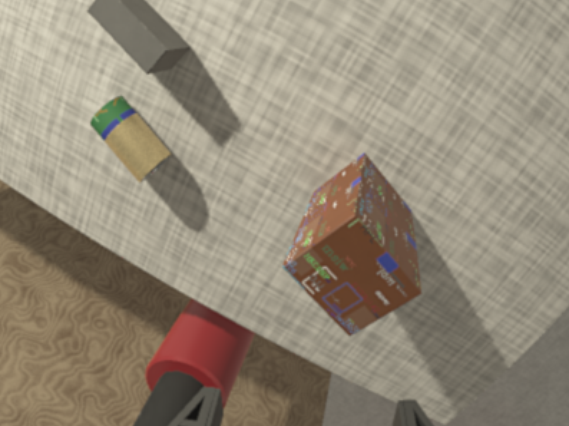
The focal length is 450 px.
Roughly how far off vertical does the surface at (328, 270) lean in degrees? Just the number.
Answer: 90
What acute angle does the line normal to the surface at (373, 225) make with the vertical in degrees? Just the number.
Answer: 89
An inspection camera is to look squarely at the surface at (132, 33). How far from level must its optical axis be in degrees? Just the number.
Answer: 90
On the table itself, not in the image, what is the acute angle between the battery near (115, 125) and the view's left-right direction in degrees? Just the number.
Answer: 49
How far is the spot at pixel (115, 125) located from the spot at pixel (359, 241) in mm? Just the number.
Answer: 202
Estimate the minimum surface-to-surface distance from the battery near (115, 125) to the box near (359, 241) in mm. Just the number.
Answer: 110
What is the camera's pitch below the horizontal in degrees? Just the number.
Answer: 64
